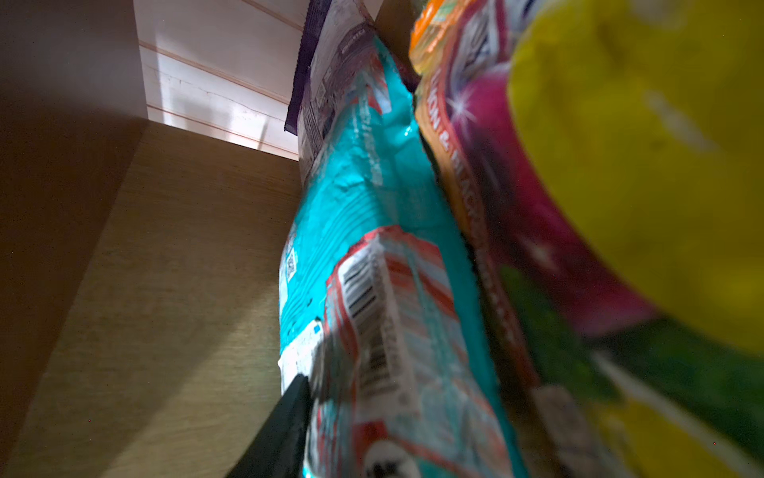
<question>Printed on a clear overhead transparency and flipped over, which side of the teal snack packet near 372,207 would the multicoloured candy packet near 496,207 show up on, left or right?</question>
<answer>Left</answer>
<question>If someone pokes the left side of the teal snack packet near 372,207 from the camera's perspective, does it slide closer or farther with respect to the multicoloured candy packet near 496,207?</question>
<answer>Closer</answer>
